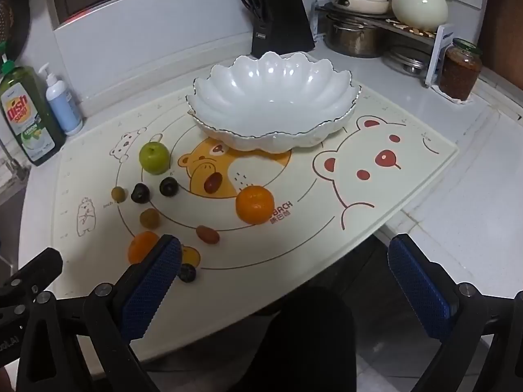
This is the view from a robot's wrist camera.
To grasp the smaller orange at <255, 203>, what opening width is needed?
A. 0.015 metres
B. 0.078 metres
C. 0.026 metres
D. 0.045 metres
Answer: D
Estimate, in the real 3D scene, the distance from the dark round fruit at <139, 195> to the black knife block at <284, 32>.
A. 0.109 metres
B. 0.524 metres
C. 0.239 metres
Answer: B
